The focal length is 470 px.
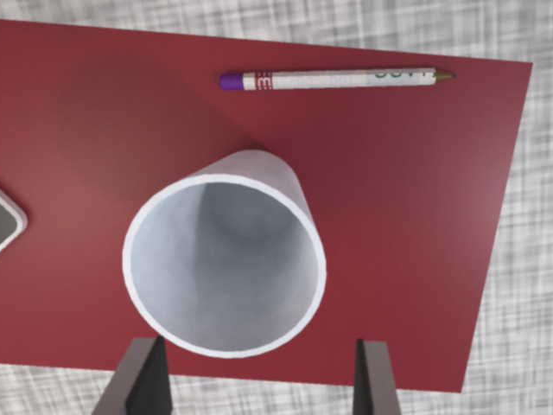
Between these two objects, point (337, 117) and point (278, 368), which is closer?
point (337, 117)

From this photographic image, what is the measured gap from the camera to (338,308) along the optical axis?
305 millimetres

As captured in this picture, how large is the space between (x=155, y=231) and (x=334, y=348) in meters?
0.162

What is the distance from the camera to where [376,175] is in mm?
275

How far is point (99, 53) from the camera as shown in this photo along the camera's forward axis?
26.5 centimetres

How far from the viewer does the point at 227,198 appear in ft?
0.925

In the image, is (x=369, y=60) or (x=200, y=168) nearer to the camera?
(x=369, y=60)

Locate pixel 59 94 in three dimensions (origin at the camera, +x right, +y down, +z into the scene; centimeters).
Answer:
(-12.0, -6.3, 27.4)

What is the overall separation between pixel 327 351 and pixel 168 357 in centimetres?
10.7

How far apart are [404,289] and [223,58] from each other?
17.7cm

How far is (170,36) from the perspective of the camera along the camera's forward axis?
259 millimetres

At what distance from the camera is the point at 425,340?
1.012 feet

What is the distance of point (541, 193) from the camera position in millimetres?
271

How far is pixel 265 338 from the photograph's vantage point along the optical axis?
20.4 cm

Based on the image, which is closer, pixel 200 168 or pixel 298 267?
pixel 298 267

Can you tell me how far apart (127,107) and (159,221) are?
9.3cm

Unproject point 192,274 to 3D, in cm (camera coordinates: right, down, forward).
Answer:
(-4.1, 3.3, 23.7)
